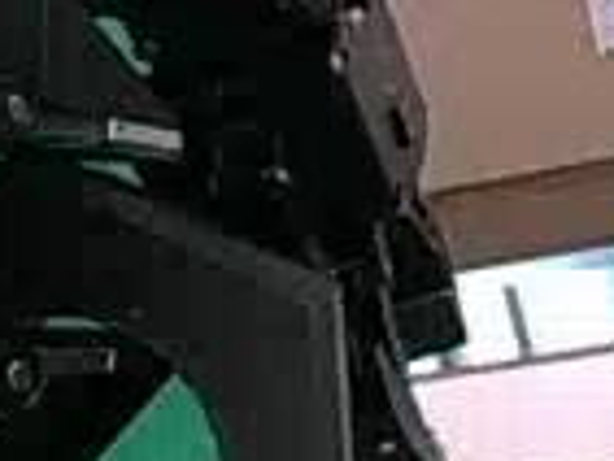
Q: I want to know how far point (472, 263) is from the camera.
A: It's 2712 mm away.
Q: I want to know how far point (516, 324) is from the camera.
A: It's 4005 mm away.
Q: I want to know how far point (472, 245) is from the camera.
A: It's 2690 mm away.
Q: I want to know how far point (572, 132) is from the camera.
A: It's 2429 mm away.
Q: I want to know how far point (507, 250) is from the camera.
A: It's 2660 mm away.
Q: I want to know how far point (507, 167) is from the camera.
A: It's 2531 mm away.
